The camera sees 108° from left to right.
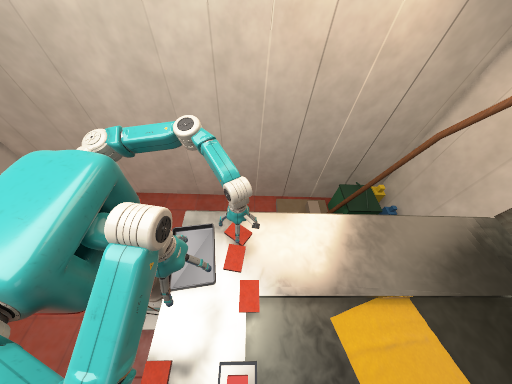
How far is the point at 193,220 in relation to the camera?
2.788 ft

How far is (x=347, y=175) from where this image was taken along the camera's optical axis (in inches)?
70.77

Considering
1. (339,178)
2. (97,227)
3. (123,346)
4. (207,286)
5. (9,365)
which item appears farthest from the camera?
(339,178)

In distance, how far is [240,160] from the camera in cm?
163.3

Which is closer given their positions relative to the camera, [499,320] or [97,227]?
[97,227]

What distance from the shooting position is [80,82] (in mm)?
1128

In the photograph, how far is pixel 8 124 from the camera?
52.78 inches

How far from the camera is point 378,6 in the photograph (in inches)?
34.72

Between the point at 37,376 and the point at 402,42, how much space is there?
5.549 ft

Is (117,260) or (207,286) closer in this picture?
(117,260)

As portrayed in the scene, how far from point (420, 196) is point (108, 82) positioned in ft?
7.596

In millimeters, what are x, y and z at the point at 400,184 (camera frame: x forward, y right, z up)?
(1675, 1288, 67)

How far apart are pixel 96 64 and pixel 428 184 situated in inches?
91.39

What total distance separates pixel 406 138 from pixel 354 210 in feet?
2.232

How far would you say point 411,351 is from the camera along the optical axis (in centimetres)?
63.7

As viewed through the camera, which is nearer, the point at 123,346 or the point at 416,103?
the point at 123,346

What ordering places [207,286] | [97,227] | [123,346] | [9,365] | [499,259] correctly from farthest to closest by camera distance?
[499,259], [207,286], [97,227], [9,365], [123,346]

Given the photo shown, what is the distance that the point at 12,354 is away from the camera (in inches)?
12.37

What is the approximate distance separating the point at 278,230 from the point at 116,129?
0.723 metres

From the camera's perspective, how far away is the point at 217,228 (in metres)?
0.832

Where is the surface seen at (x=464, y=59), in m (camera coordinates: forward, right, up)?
(1.054, 1.169, 0.743)

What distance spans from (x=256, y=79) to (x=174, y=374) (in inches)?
53.32

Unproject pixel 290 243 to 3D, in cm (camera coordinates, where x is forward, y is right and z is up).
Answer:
(80.9, 14.8, -22.2)
